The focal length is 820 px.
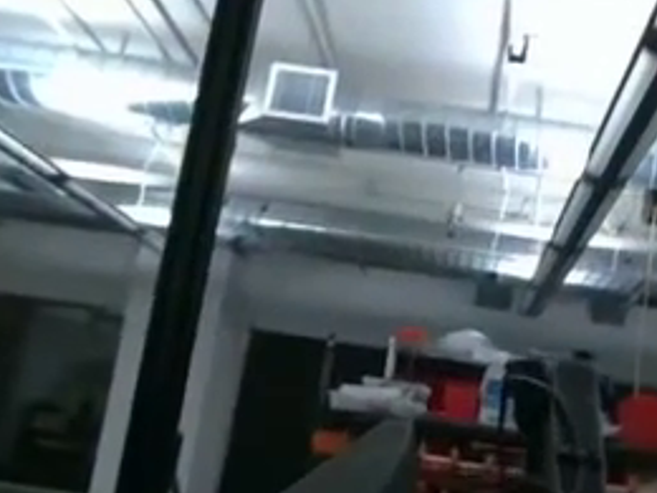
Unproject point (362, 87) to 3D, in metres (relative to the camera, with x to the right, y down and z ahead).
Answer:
(0.186, -0.779, 4.123)

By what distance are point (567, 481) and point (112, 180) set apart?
4810 mm

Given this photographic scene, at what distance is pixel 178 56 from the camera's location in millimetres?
4251

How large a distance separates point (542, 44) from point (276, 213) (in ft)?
6.976

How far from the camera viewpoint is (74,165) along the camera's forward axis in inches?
201.93

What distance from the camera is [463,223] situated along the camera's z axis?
481.5 cm

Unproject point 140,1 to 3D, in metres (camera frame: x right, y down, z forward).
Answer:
(-0.810, -1.082, 3.916)

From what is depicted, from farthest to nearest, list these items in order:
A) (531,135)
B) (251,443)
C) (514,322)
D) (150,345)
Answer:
(514,322)
(251,443)
(531,135)
(150,345)

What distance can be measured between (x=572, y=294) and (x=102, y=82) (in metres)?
2.925

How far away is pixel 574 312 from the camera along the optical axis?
16.257 ft

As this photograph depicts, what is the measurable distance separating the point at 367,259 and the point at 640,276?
1.703 meters

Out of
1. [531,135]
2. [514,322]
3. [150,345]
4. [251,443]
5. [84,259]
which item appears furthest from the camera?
[84,259]

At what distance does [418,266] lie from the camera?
16.862 feet

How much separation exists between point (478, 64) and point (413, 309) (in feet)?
5.876

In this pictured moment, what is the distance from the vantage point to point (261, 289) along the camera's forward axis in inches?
204.00

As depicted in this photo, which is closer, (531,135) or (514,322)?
(531,135)

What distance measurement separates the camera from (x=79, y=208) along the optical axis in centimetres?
565.4

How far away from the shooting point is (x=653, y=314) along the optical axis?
16.084 ft

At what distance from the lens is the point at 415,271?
16.906ft

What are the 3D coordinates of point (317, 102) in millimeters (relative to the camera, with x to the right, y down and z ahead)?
(-35, -690, 4080)

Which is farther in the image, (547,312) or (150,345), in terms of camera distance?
(547,312)

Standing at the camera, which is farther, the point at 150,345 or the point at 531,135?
the point at 531,135

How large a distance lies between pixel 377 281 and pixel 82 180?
1847 mm
